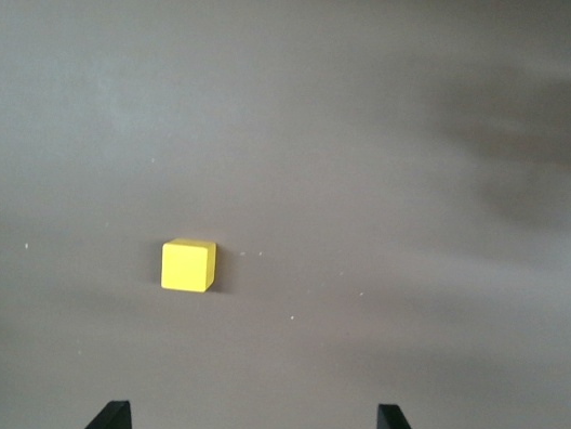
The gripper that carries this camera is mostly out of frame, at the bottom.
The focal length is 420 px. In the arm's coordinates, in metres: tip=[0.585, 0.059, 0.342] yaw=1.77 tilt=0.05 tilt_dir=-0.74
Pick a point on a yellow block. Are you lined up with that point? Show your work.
Yellow block: pixel (188, 268)
Going straight down, the gripper lands at: (285, 269)
Error right in the image ≈ -0.104 m
Error up in the image ≈ 0.012 m
Image right, in the arm's axes = (cos(yaw), sin(yaw)) = (cos(1.77), sin(1.77)) = (-0.198, 0.980)
Image up, in the arm's axes = (-sin(yaw), cos(yaw)) = (-0.980, -0.198)
Move = error right × image right + error up × image up = -0.104 × (-0.198, 0.980) + 0.012 × (-0.980, -0.198) = (0.009, -0.104) m
Target = tip + move = (0.585, 0.059) + (0.009, -0.104) = (0.594, -0.045) m
Distance to move = √(0.009² + (-0.104)²) = 0.104 m
Lined up (within 0.02 m)? 0.104 ≥ 0.02, so no
